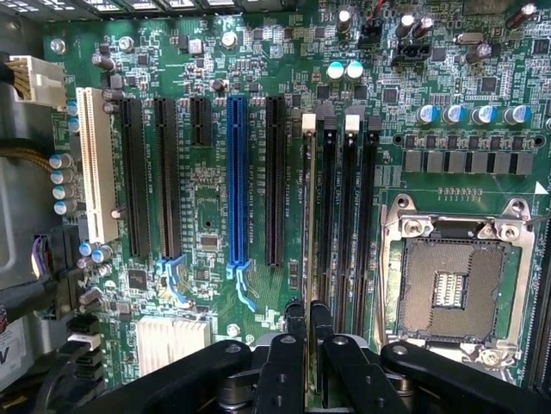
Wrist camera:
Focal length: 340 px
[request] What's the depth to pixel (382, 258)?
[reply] 18.4 cm
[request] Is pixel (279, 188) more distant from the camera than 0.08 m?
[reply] yes
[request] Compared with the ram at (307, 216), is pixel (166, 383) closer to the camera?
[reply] yes
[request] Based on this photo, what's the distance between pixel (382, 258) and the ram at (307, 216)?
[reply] 4.7 cm
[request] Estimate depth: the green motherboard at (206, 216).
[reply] 19.7 cm
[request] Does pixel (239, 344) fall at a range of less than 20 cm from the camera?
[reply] yes
